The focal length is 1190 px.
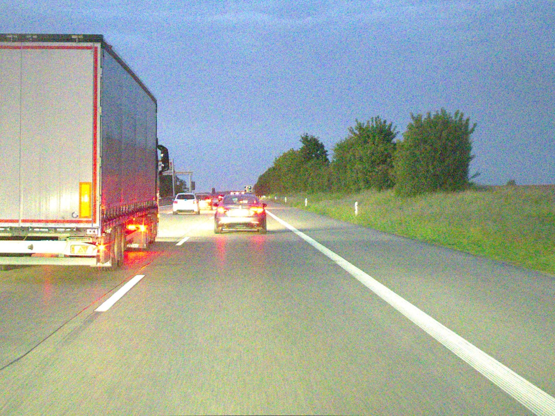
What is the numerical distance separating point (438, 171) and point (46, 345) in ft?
189

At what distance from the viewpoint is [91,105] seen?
19535mm

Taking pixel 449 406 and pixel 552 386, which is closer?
pixel 449 406

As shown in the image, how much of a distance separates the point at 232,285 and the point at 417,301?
12.4 ft

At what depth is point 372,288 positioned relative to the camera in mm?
18284

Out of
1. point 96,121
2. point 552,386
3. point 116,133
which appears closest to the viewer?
point 552,386

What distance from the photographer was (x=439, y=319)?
14137 millimetres

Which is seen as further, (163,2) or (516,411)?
(163,2)

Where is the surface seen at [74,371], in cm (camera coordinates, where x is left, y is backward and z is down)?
(170, -991, 136)

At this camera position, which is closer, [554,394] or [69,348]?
[554,394]

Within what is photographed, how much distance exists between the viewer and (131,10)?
17.5m

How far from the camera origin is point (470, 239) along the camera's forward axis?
108ft

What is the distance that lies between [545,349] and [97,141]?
8.06 metres

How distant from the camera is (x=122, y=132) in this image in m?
20.6

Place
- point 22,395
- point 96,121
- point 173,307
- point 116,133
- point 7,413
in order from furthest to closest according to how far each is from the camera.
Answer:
point 116,133 → point 96,121 → point 173,307 → point 22,395 → point 7,413

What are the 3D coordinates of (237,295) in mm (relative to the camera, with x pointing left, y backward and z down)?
(590, -17274, 1261)

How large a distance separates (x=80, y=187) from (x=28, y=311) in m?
3.17

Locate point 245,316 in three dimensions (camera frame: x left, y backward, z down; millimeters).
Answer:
(394, -14481, 1316)

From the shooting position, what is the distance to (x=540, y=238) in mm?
26727

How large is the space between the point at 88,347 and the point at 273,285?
306 inches

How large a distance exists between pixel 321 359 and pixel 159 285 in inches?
327

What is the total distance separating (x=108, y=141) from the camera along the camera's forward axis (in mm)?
18451

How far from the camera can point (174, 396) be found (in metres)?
8.92
